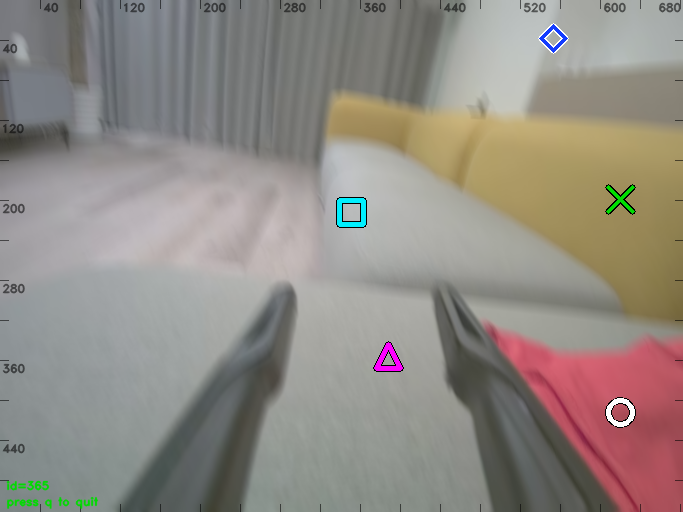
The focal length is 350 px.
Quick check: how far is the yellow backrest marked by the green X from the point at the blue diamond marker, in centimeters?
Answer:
128.6 cm
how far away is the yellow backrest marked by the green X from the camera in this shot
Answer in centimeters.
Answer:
73.7 cm
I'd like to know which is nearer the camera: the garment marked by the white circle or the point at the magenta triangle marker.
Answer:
the garment marked by the white circle
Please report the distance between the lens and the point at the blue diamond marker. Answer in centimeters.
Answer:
157.7 cm
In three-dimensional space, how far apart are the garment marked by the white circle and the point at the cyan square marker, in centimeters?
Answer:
71.0 cm
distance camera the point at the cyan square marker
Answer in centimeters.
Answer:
86.4 cm
